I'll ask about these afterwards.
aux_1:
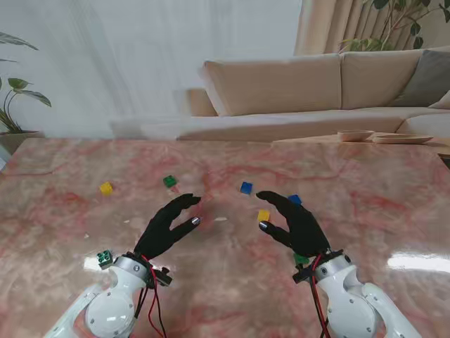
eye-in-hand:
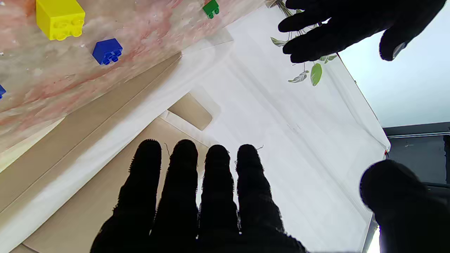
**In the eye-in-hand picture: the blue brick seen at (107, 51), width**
4.6 centimetres

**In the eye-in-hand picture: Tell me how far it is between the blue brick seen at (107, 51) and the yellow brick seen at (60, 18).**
12.0 centimetres

